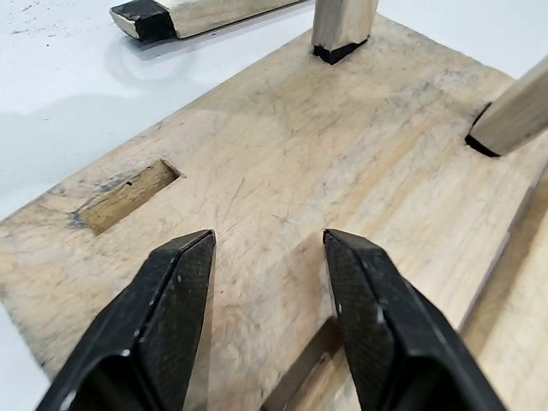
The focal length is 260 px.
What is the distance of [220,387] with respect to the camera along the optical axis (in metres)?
0.08

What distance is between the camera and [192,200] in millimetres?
111

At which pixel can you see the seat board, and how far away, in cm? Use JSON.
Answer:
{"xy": [258, 154], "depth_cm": 12.3}

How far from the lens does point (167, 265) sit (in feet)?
0.22

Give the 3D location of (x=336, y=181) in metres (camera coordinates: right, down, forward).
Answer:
(0.029, -0.018, 0.116)

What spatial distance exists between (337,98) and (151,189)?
11.0 cm

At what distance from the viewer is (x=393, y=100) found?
0.472 ft

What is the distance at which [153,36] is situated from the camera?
177 millimetres

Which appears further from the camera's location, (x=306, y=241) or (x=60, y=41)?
(x=60, y=41)

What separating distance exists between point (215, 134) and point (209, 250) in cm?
6.3

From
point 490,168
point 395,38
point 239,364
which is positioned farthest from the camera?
point 395,38

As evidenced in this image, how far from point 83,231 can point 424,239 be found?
13.8 centimetres

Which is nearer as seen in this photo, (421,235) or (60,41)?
(421,235)

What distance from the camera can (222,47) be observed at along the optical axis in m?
0.18

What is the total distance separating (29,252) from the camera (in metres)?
0.10

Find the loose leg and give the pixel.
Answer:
[223,9]

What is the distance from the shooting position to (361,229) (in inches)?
4.21

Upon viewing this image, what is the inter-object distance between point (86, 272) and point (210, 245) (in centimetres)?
4.5

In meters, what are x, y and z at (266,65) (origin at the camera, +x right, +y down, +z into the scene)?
(-0.003, -0.093, 0.156)
